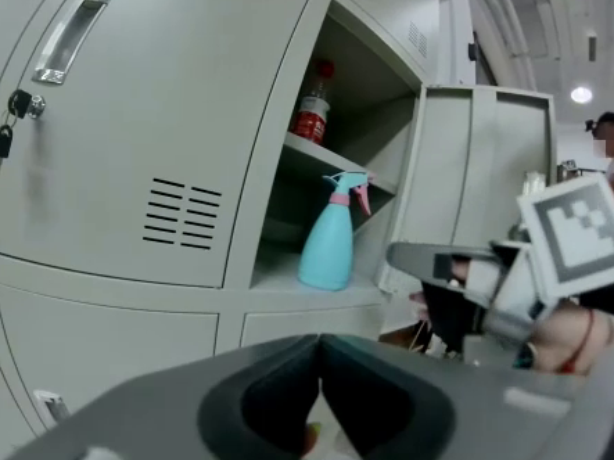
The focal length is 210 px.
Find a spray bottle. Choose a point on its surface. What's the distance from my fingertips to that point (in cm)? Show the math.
Where the fingertips would meet: pixel (327, 327), depth ~ 11.0 cm
Spray bottle: pixel (329, 248), depth ~ 29.7 cm
Forward = object depth - fingertip depth = 29.7 - 11.0 = 18.7 cm
Right of the fingertips ~ 1.5 cm
Down from the fingertips ~ -2.9 cm
Total distance = sqrt(forward**2 + right**2 + down**2) = sqrt(18.7**2 + 1.5**2 + (-2.9)**2) = 19.0 cm
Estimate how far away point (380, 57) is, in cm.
29.2
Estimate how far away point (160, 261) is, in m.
0.171
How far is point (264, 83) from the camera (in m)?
0.190
